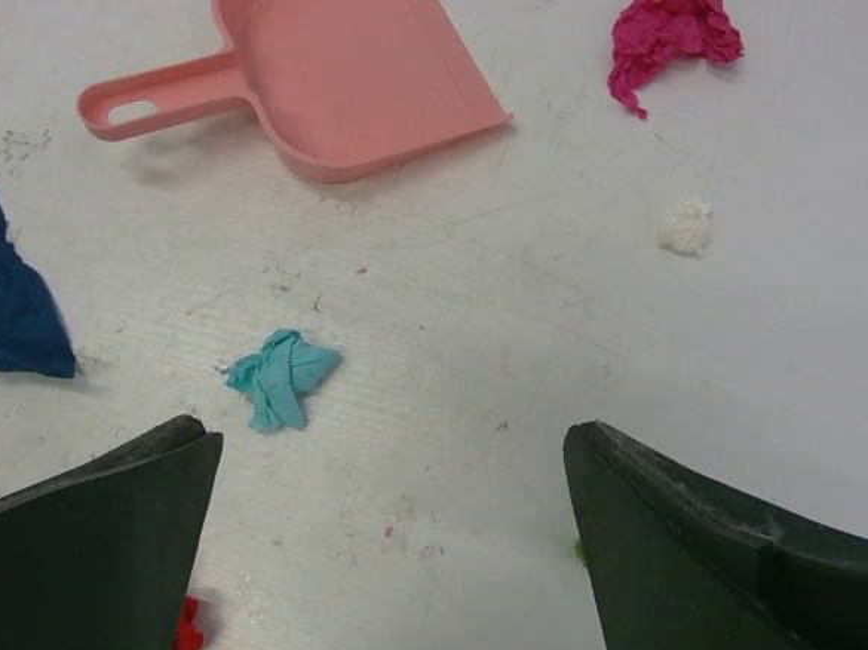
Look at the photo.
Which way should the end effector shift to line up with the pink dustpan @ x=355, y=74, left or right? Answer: left
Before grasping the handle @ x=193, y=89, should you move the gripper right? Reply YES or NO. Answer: NO.
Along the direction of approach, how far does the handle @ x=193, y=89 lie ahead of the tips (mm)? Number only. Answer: 229
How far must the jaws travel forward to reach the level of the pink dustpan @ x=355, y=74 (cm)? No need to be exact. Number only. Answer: 27
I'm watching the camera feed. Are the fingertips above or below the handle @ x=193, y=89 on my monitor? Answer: Below.
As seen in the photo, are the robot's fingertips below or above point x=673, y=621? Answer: Above.
